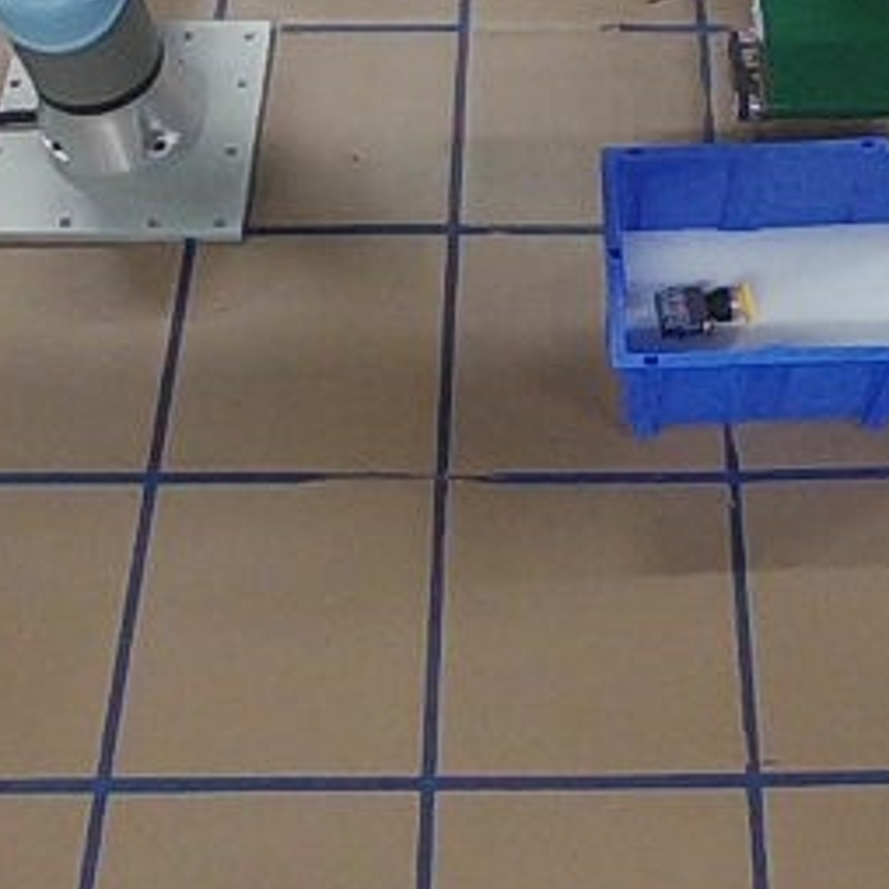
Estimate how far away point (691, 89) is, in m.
1.26
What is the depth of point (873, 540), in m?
1.03
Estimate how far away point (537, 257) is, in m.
1.16
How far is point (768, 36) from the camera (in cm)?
120.0
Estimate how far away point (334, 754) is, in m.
0.96
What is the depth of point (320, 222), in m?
1.19
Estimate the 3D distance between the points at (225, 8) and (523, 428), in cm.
55.5
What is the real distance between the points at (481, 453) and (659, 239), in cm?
24.3
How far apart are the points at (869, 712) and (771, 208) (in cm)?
42.3
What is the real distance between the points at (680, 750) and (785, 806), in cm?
8.4
